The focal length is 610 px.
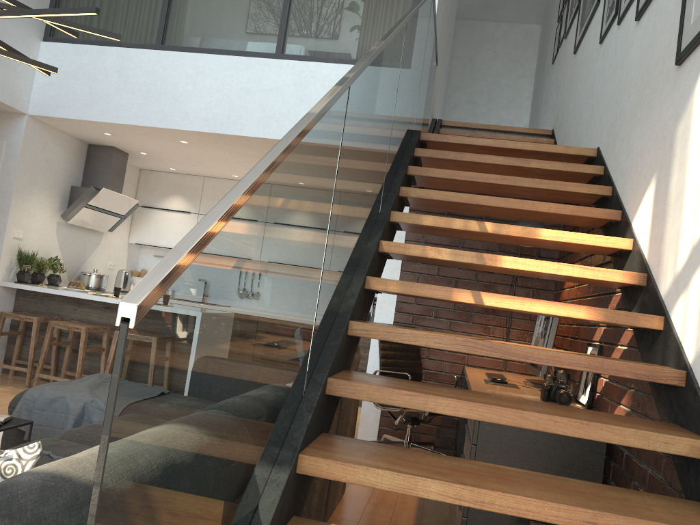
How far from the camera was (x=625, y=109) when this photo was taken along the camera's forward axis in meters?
3.20

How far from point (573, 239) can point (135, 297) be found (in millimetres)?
2360

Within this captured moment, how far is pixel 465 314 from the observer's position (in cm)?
479

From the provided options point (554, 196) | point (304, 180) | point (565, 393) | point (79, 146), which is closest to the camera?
point (304, 180)

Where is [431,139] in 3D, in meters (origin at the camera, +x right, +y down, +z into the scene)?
(0.52, -0.79, 3.90)

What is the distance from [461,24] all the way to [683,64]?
7.41m

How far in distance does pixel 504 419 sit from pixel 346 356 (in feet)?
2.03

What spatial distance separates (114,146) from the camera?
6.48m

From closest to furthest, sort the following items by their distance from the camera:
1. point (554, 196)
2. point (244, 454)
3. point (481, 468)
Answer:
point (244, 454), point (481, 468), point (554, 196)

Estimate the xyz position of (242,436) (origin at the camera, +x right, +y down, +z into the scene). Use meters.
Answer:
(-0.22, 0.36, 1.24)

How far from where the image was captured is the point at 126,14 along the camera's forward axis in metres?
5.57

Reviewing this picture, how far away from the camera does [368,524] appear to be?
10.2 ft

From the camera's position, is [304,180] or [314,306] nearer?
[304,180]

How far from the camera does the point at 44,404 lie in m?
3.14

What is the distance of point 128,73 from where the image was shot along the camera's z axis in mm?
5459

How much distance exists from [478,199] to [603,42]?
5.94 ft

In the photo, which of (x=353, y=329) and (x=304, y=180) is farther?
(x=353, y=329)

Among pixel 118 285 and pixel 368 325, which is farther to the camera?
pixel 118 285

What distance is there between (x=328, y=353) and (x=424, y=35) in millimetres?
2604

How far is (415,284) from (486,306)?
0.31 m

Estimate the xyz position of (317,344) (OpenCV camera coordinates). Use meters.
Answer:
(-0.10, 0.25, 1.85)

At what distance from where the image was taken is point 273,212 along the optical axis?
125 cm

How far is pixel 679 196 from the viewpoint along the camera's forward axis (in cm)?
221
